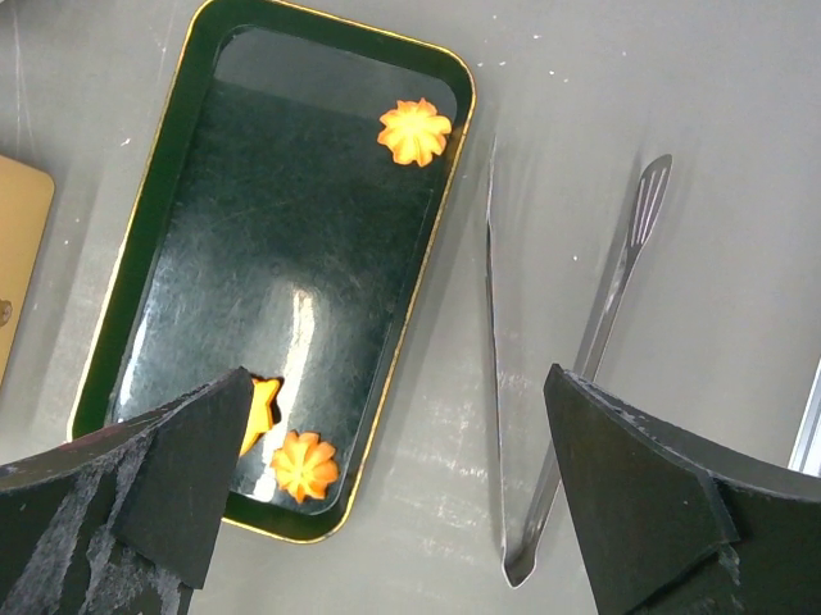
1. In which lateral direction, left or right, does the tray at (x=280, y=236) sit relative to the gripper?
Left.
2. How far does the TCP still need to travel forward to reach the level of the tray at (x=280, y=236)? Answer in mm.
About 165 millimetres.
